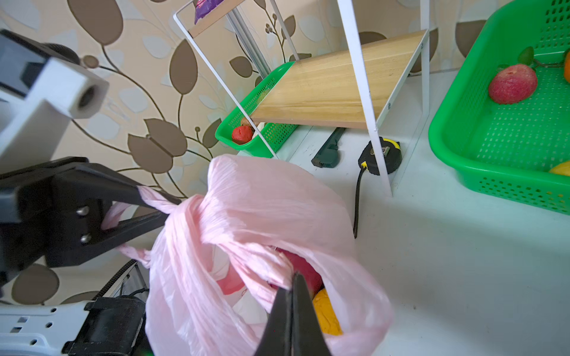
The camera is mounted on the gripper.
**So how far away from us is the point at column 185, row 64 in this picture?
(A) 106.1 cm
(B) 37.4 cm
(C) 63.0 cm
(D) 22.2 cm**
C

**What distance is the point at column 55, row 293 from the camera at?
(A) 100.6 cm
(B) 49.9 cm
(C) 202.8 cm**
B

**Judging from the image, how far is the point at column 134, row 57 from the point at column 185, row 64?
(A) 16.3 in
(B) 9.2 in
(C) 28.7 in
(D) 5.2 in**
D

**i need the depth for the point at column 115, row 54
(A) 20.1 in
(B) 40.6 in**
A

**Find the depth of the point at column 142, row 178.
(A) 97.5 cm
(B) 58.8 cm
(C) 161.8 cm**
B

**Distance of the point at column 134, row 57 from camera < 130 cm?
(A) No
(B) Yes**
B

